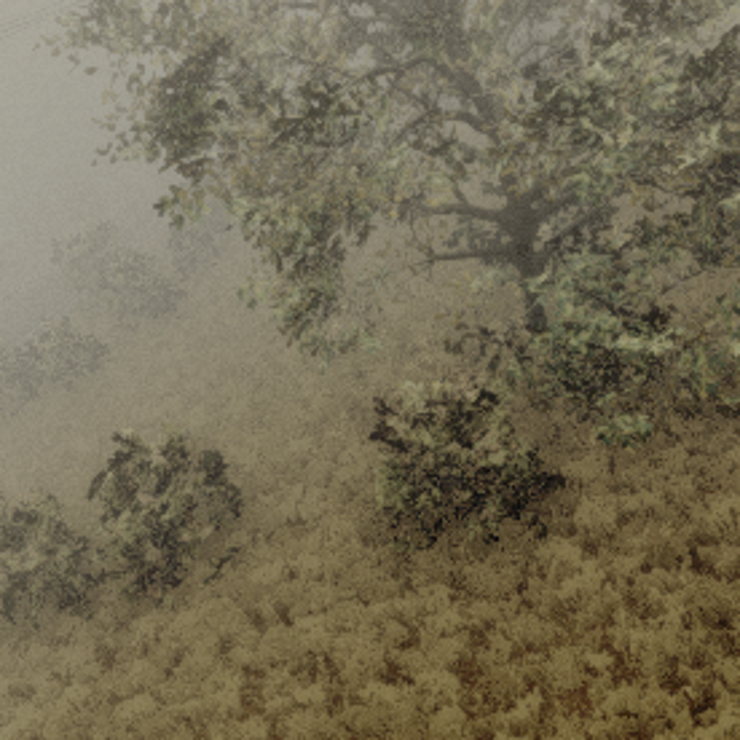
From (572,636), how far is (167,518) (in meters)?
6.79

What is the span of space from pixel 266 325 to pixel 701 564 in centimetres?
1554

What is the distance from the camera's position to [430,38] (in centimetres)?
1287

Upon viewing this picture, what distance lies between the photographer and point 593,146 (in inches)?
458

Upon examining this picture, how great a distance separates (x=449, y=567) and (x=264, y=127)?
6.74 metres

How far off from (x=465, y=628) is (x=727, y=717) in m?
3.78

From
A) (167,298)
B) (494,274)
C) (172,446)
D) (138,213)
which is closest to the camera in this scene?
(172,446)

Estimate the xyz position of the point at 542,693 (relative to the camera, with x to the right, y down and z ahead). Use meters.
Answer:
(2.09, 4.08, 10.91)

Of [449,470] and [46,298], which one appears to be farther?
[46,298]

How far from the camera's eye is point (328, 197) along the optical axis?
10.9 metres

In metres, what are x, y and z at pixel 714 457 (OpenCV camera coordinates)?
(4.65, 1.31, 13.05)

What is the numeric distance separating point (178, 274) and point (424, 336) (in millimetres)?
18481

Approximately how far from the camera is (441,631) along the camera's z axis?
12125 mm

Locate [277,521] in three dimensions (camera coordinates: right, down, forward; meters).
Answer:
(-1.81, 2.90, 16.04)

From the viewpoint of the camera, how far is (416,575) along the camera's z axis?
13.0 meters

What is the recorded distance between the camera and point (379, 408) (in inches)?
524

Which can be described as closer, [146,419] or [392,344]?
[392,344]

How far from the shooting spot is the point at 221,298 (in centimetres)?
2959

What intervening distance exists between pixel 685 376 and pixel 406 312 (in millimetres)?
10143

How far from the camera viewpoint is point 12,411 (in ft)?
90.6

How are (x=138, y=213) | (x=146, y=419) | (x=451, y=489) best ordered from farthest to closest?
(x=138, y=213) → (x=146, y=419) → (x=451, y=489)

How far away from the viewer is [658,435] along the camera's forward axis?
13956 millimetres

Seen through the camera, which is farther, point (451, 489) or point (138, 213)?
point (138, 213)
